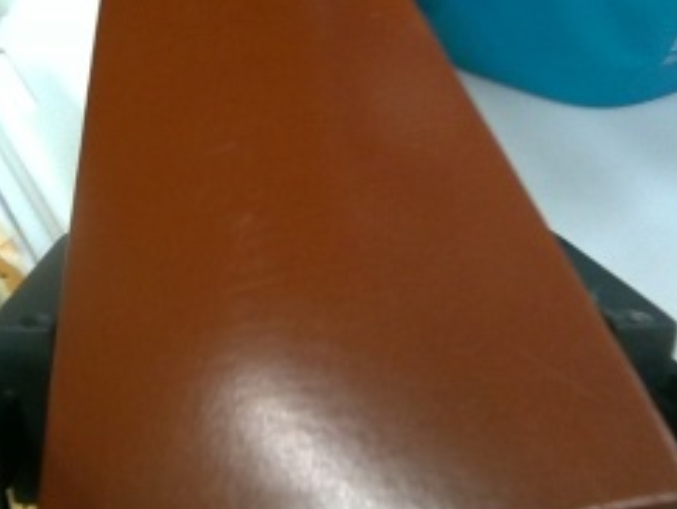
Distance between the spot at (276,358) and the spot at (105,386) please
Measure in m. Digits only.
0.02

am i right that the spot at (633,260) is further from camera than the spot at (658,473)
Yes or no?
Yes

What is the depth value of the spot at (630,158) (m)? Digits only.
0.17

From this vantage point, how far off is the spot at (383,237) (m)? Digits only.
0.08

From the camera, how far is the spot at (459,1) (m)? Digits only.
0.16

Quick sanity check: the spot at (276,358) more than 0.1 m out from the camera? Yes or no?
No

